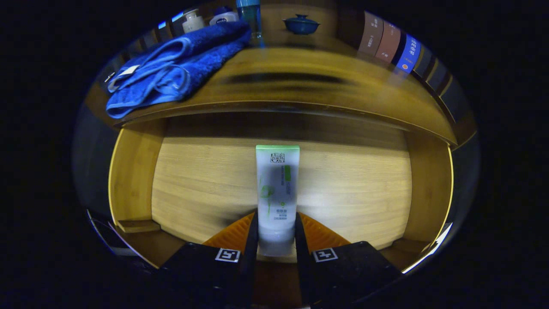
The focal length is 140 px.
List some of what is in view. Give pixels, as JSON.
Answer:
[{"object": "bamboo countertop", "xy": [300, 90]}, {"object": "open bamboo drawer", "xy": [201, 184]}]

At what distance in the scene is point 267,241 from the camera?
11.4cm

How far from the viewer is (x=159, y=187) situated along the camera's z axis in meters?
0.160

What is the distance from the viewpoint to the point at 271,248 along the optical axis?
0.373ft

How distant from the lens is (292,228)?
117 mm

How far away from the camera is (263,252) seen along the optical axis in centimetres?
11.5

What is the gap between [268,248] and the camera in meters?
0.114

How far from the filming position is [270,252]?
0.114 m

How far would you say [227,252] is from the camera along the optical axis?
0.210ft
